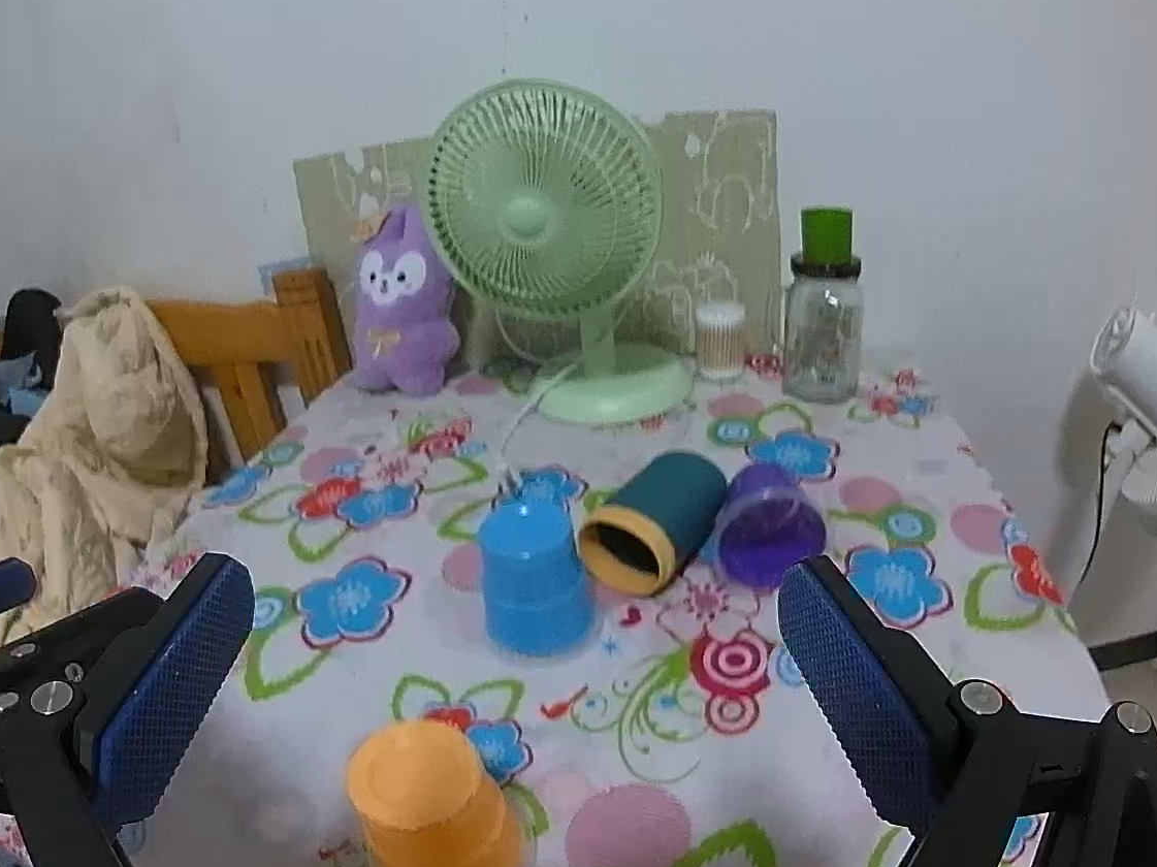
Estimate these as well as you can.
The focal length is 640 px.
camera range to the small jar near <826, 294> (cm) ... 54.7
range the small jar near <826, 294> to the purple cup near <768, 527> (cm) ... 28.3
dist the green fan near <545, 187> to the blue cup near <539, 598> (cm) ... 32.1
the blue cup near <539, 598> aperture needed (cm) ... 5.7
